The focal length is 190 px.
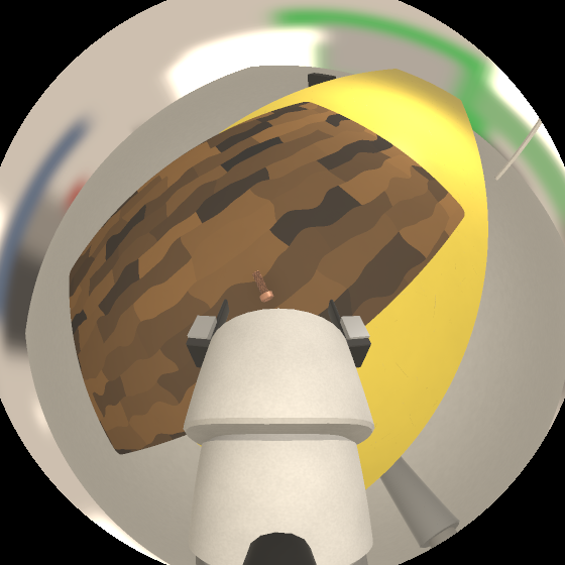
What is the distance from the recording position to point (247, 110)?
4.926 ft

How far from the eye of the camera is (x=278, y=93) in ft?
5.316

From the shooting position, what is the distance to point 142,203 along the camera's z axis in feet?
0.815

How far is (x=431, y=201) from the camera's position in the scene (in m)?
0.194

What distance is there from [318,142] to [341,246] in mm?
191

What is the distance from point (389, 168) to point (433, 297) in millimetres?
191

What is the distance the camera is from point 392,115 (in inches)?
10.49

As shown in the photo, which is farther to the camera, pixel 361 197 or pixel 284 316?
pixel 361 197

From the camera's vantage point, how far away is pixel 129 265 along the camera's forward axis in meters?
0.214

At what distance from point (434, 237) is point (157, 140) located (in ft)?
9.599

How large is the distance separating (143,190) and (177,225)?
15.9 centimetres

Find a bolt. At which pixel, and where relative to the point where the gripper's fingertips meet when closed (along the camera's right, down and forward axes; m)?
(262, 288), offset (-0.015, -0.013, 0.027)

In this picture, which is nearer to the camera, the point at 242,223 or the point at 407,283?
the point at 407,283

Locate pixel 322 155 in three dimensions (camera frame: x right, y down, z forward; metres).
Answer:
(0.058, -0.184, 0.229)

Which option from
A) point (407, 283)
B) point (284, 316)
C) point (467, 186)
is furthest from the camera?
point (467, 186)

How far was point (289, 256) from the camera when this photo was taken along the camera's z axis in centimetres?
19.0

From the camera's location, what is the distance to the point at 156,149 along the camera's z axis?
151.3 cm

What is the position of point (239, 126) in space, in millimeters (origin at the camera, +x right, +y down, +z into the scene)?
(-84, -307, 279)
